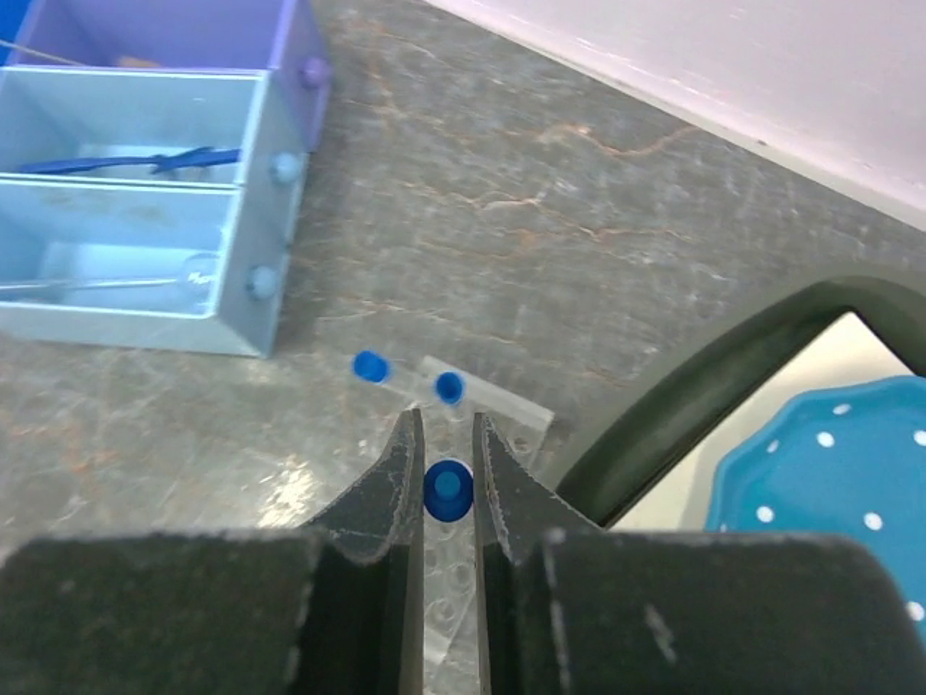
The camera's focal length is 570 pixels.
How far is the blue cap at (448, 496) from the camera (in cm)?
12.0
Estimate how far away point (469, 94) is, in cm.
40.2
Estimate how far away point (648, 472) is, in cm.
29.4
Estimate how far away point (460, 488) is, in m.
0.122
